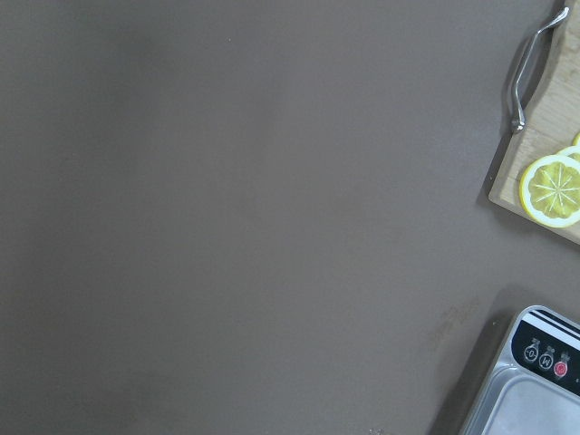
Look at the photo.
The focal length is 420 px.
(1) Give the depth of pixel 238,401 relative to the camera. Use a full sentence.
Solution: The depth of pixel 238,401 is 32.3 cm.
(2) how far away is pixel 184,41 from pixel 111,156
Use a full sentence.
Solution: A straight line from pixel 111,156 to pixel 184,41 would be 10.4 cm long.
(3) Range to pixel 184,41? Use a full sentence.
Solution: From where the picture was taken, pixel 184,41 is about 32.3 cm away.
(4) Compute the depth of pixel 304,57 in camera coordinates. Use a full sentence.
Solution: Along the camera's viewing axis, pixel 304,57 is 33.5 cm out.
